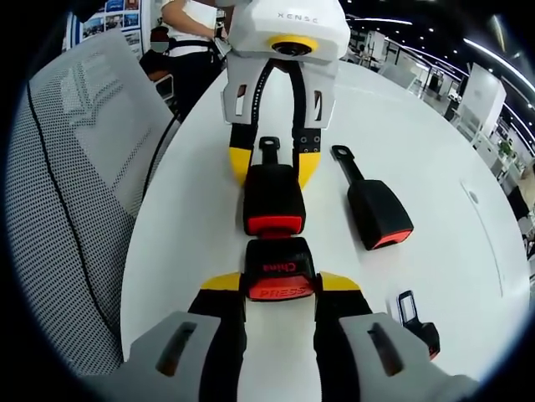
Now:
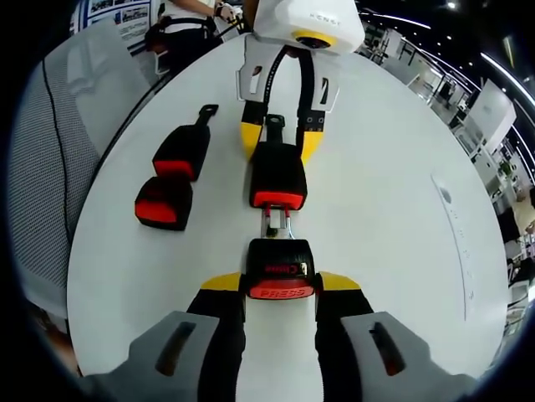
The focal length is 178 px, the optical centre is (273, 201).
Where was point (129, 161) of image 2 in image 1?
[183, 210]
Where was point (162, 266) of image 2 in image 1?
[295, 340]
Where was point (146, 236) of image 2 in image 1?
[260, 312]
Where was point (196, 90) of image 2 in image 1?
hidden
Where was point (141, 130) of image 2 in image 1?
[184, 167]
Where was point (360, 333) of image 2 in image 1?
on the gripper
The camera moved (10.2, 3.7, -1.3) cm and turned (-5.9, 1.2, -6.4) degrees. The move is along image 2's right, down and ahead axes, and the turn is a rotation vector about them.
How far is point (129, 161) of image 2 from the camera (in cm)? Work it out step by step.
In image 1: (183, 210)
Lens distortion: too large to triangulate
Estimated depth ≈ 18.2 cm
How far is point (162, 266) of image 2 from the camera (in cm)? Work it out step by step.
In image 1: (295, 340)
Lens distortion: too large to triangulate
Estimated depth ≈ 12.8 cm
